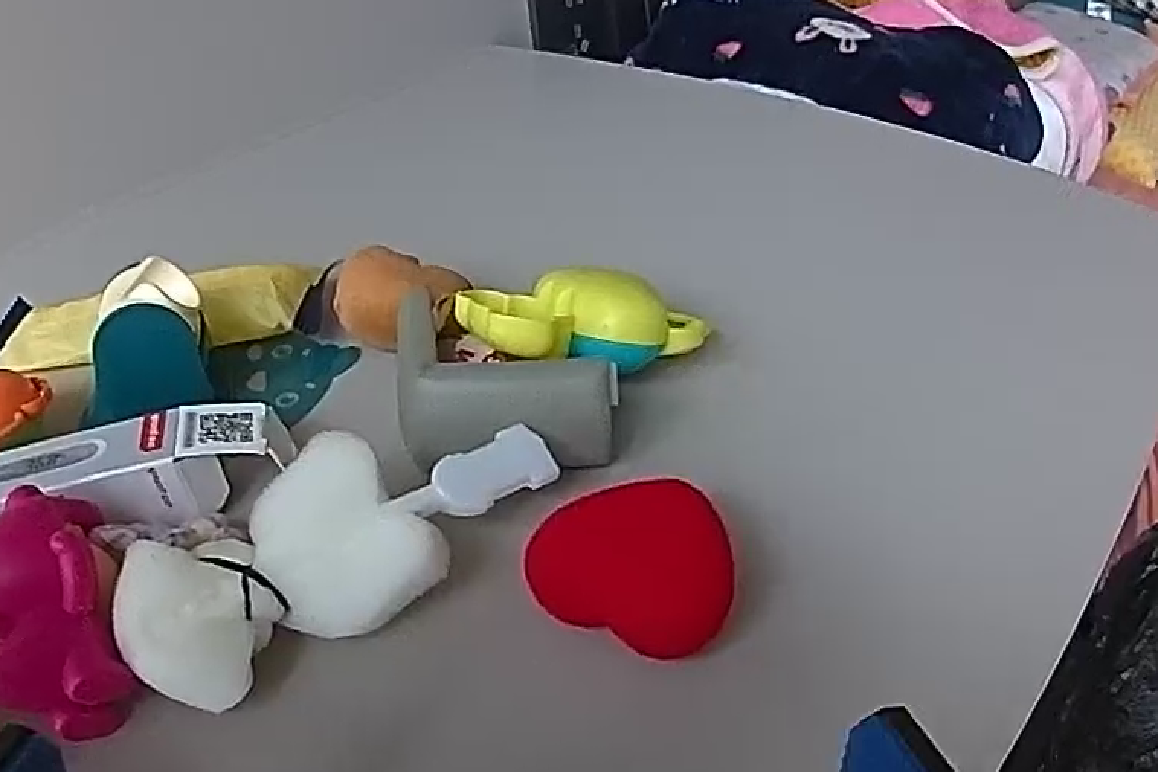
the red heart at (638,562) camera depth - 20.2 centimetres
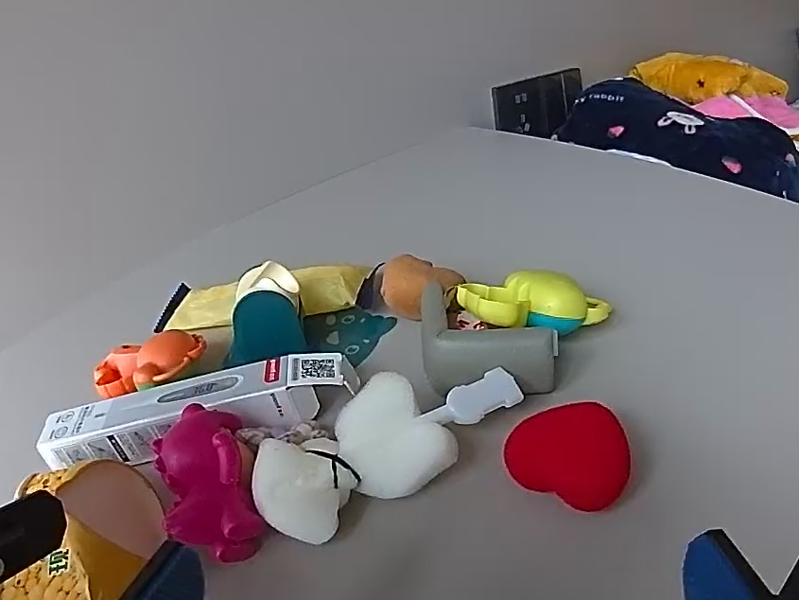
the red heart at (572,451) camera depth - 20.6 centimetres
